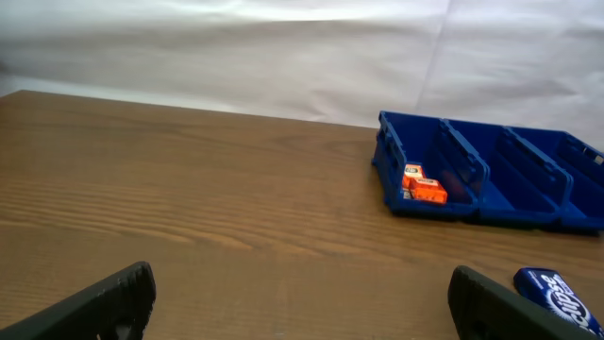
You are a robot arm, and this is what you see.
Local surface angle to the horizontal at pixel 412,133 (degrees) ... 88
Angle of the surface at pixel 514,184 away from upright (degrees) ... 0
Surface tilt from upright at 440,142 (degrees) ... 3
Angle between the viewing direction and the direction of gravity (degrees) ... 58
